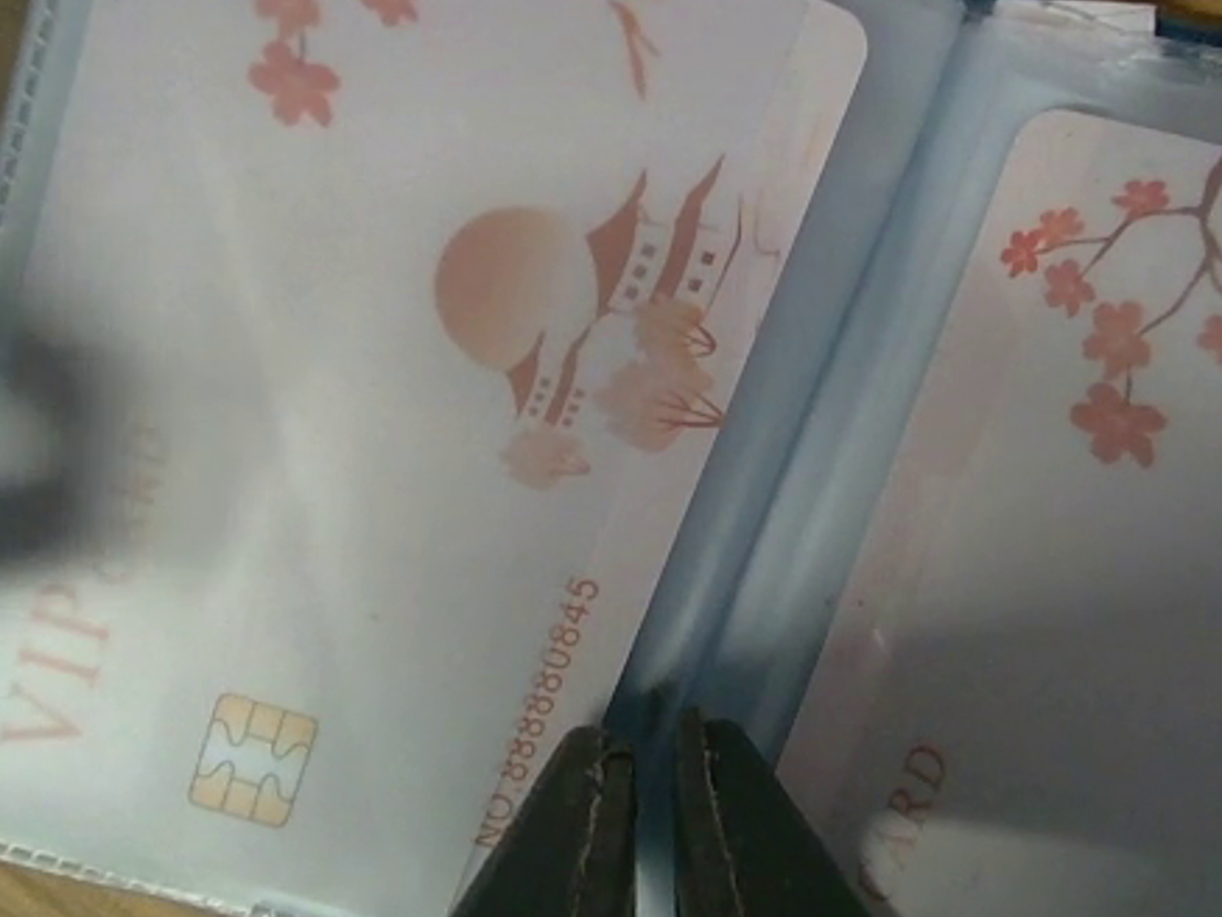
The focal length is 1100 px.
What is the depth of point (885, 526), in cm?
8.5
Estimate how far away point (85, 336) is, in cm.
8.4
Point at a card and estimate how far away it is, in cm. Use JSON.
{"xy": [437, 166], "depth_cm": 8.2}
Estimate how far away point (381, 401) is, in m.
0.086
